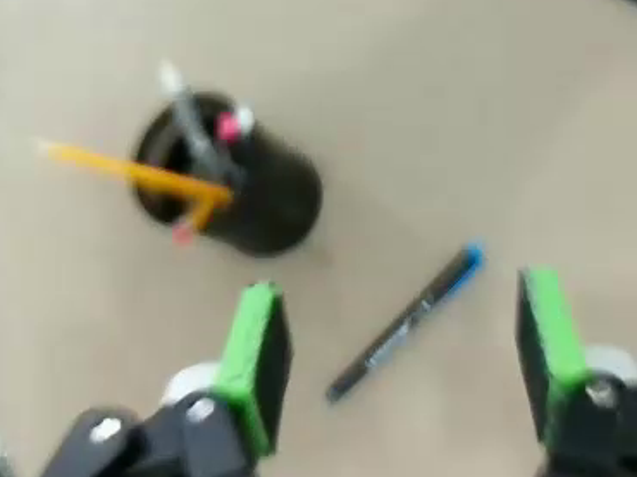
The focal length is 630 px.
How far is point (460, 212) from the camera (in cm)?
38.4
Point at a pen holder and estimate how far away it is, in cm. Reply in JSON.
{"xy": [247, 190], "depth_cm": 32.9}
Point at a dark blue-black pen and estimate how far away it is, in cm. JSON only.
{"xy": [401, 322], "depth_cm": 36.4}
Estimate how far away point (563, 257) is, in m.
0.357
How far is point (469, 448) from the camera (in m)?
0.337
